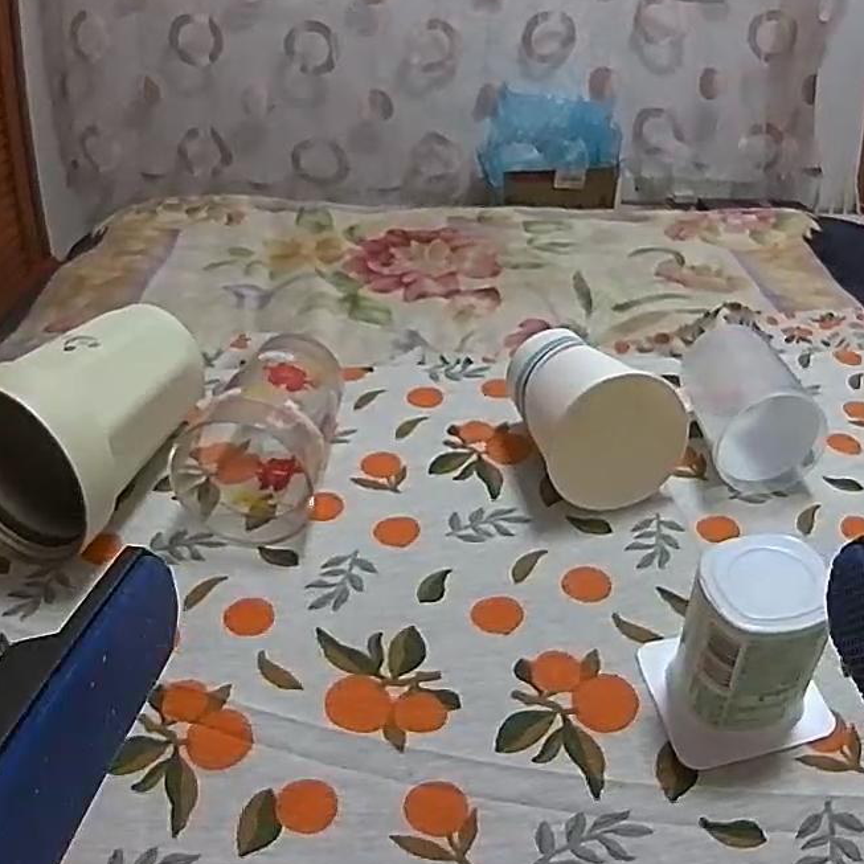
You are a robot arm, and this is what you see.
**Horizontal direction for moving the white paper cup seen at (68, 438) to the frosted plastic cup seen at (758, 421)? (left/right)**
Right

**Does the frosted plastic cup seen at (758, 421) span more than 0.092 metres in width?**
No

